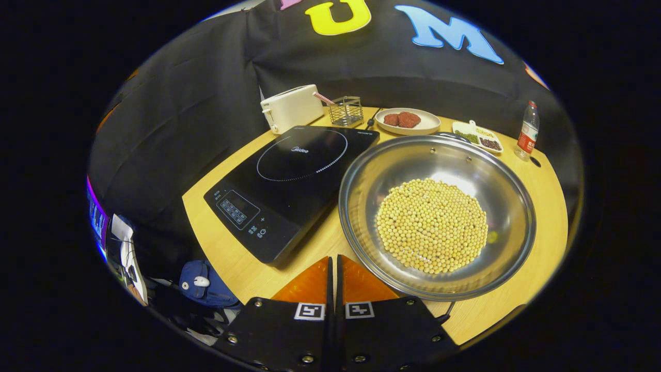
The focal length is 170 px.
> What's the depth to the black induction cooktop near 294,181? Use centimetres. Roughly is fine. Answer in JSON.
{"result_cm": 26}
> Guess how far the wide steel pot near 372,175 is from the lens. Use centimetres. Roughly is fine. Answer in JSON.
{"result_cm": 24}
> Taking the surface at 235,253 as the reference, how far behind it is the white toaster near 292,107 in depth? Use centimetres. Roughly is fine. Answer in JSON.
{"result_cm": 24}
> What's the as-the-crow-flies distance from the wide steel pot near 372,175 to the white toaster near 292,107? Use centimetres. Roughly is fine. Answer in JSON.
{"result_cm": 41}
